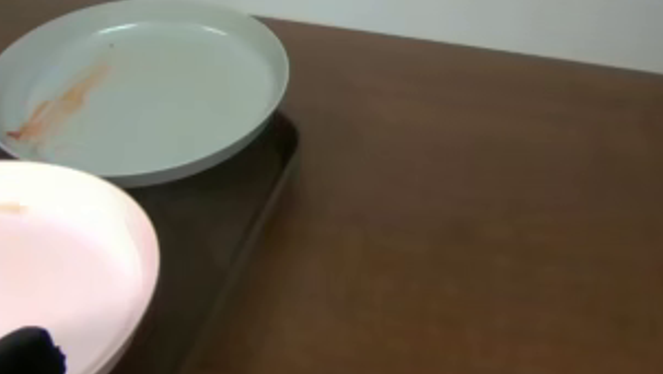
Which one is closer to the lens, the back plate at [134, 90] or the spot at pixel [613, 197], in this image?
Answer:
the spot at pixel [613, 197]
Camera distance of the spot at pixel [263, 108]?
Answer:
479 millimetres
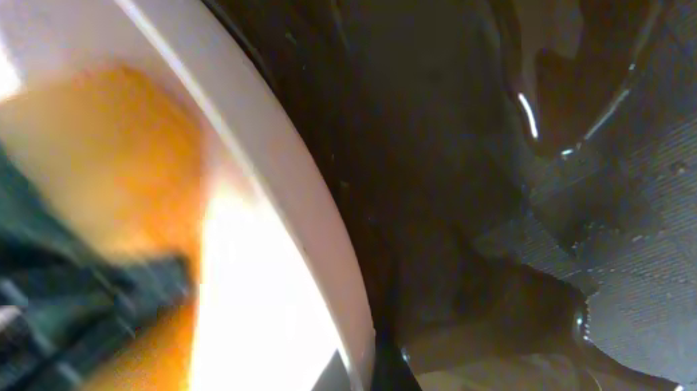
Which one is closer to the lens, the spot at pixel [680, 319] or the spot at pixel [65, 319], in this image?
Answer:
the spot at pixel [680, 319]
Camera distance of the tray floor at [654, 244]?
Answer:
59 millimetres
